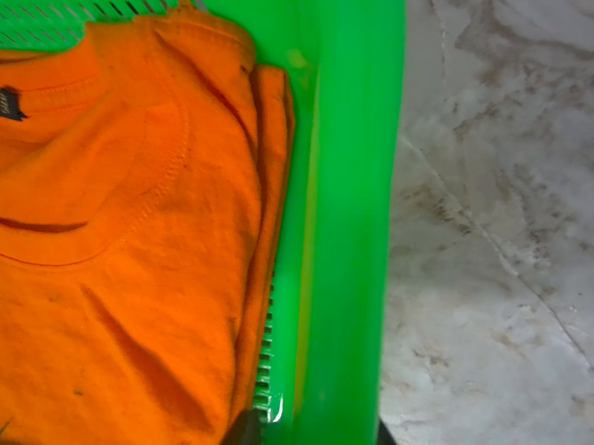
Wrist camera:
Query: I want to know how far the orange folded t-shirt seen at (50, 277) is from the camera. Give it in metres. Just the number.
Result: 0.159
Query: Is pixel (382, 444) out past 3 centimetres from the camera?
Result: Yes.
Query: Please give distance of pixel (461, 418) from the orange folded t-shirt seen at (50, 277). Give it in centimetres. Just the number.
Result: 20.2
